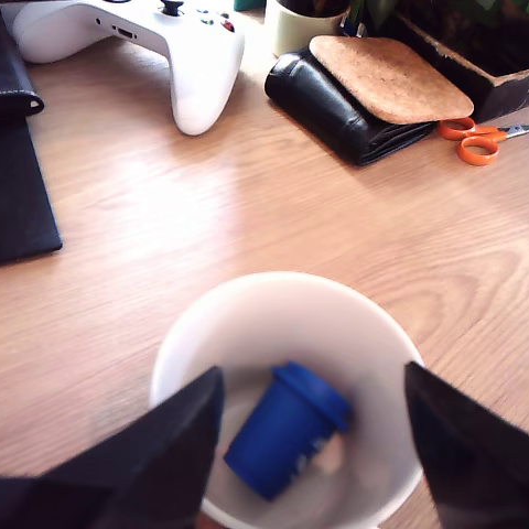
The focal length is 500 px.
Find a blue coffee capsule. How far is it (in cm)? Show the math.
Location: (287, 430)
Endpoints: (236, 474), (327, 382)
Size in pixels = √((327 − 236)² + (474 − 382)²) = 129 px
Actual size ≈ 4.4 cm
Distance = focal length × actual size / size in pixels = 500 × 4.4 / 129 = 17.1 cm
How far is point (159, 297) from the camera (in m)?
0.252
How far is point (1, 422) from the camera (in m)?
0.201
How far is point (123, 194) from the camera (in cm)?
29.4
